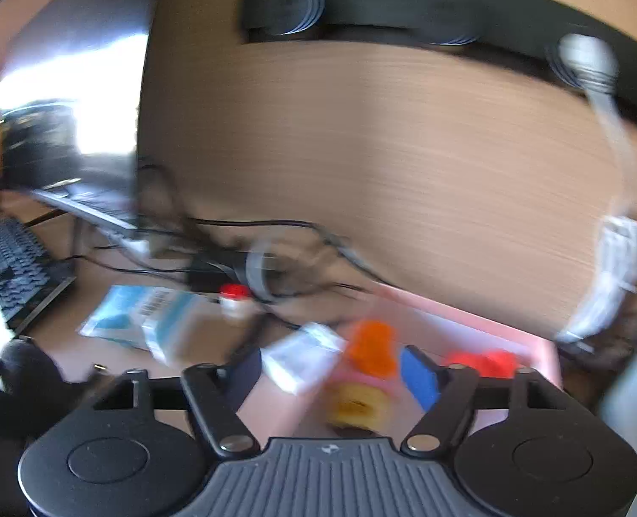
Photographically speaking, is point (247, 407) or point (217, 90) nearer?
point (247, 407)

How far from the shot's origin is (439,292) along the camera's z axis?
0.346 m

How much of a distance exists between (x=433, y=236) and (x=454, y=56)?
189 millimetres

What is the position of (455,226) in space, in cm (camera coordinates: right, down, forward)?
(14.0, -3.4, 30.9)

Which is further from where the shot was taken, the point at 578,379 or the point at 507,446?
the point at 578,379

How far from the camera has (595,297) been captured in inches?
9.45

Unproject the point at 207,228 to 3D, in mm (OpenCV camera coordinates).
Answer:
(-169, -47, 469)

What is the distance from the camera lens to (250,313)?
0.355 metres

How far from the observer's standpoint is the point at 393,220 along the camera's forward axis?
1.111ft

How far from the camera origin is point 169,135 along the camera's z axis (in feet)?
1.403

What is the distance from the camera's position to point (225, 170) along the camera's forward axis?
410 millimetres

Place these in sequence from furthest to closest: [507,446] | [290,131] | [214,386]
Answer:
[290,131] → [214,386] → [507,446]

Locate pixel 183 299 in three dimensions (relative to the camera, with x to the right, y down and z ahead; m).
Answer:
(-0.146, 0.042, 0.323)

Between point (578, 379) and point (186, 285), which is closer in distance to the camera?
point (578, 379)

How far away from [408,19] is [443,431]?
1.001 feet

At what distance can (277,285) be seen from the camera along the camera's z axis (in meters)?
0.394

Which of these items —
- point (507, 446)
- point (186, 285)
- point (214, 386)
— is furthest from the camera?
point (186, 285)

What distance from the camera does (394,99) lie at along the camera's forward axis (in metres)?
0.282

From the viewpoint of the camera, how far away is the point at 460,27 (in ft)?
0.642

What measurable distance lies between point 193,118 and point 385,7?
292mm

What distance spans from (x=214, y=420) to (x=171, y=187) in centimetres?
48.2

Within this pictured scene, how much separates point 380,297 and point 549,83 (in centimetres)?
27.6

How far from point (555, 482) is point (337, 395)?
0.703 ft
